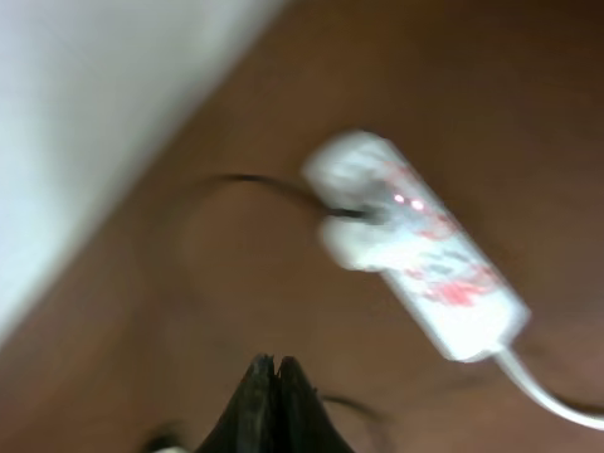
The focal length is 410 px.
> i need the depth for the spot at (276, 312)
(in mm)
438 millimetres
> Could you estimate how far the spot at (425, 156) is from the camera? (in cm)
37.3 centimetres
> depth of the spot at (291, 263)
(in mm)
430 millimetres
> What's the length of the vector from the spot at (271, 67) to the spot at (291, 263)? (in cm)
21.5 centimetres
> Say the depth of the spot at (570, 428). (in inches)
12.7 inches
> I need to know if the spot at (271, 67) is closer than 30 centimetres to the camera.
no
